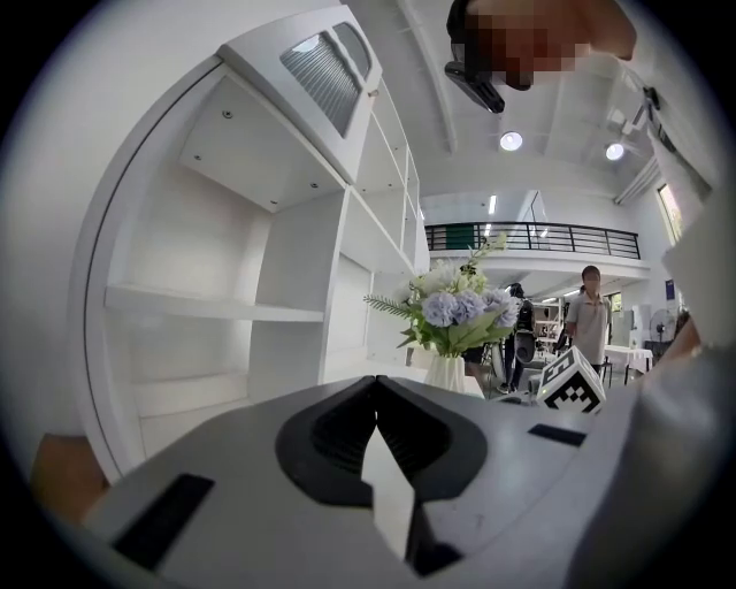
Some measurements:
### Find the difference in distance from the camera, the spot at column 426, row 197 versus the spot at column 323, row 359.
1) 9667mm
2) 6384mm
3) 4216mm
3

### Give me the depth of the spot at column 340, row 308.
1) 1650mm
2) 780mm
2

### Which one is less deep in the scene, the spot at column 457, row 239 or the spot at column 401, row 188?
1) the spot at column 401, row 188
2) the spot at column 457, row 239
1

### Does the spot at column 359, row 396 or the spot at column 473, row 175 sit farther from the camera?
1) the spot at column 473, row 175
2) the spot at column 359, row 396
1

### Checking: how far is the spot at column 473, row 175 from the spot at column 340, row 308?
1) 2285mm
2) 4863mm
2

